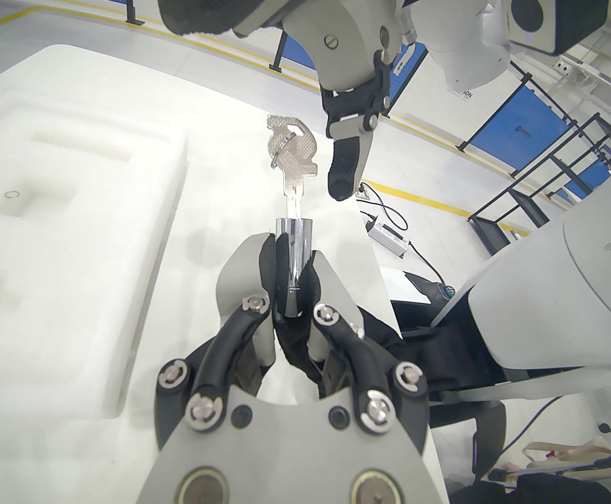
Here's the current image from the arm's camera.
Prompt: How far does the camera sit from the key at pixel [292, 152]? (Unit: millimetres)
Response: around 109 millimetres

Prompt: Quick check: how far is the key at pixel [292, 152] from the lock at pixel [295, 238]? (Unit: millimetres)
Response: around 41 millimetres

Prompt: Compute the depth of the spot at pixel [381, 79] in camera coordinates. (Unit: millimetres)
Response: around 129 millimetres

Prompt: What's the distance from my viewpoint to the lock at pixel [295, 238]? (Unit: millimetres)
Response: around 111 millimetres

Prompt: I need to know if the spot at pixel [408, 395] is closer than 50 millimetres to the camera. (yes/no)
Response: no

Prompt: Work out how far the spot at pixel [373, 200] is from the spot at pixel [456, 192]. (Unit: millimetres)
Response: around 1294 millimetres

